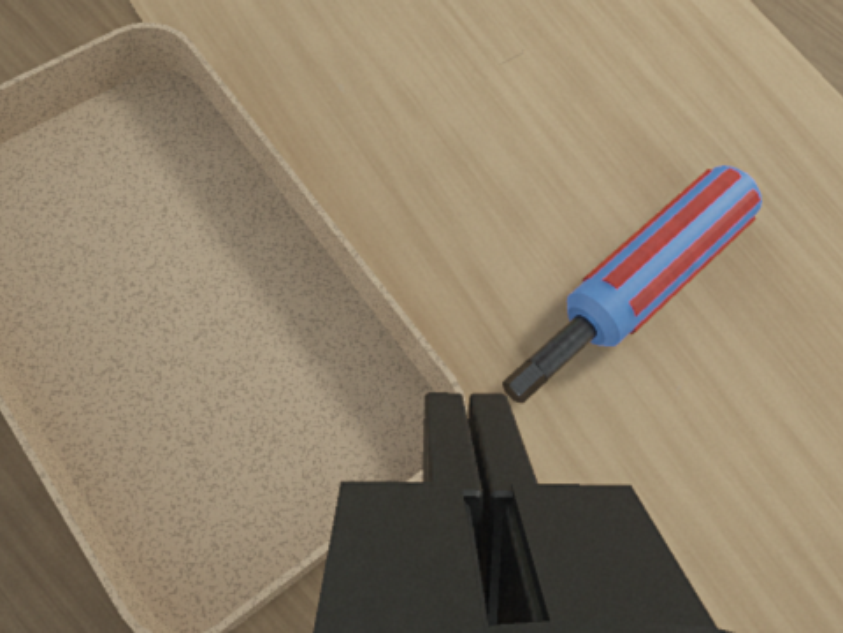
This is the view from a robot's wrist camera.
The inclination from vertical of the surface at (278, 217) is 90°.
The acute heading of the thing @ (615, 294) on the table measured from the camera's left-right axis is 42°.
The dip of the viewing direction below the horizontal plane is 68°.
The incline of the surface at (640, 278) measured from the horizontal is 8°.
